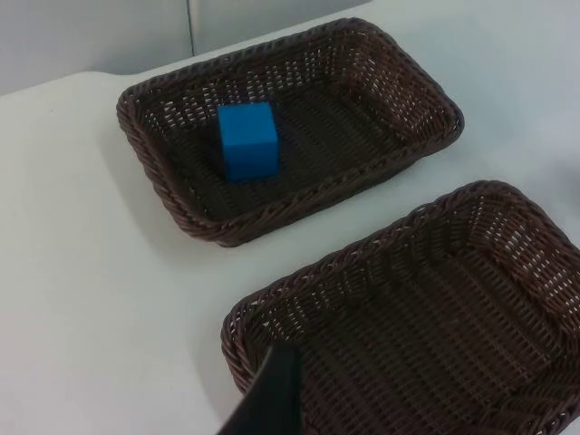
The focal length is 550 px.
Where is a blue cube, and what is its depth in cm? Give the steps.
Position in the image: (248, 140)
Endpoints: (244, 103), (254, 178)
Span in the image = √((254 - 244)² + (178 - 103)²) = 76 px
Physical span ≈ 7.1 cm
Distance = focal length × physical span / span in the image = 550 × 7.1 / 76 = 51.4 cm
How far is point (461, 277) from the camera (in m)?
0.501
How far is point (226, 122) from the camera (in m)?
0.505
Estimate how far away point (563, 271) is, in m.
0.467
